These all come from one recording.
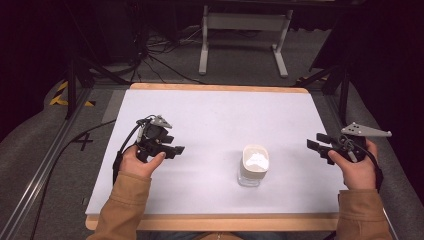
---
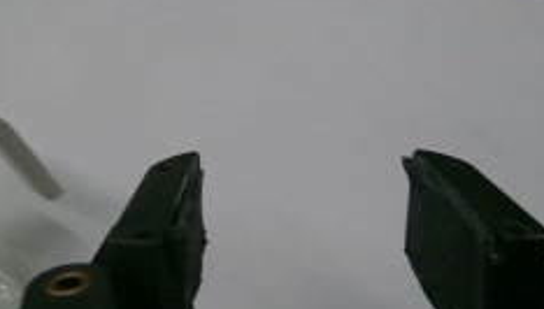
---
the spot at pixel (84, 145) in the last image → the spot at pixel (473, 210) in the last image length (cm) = 27.7
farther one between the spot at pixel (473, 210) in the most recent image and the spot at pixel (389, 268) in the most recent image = spot at pixel (389, 268) in the most recent image
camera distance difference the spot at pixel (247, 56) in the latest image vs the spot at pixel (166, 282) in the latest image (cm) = 28.7
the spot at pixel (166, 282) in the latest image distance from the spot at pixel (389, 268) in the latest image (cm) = 19.6
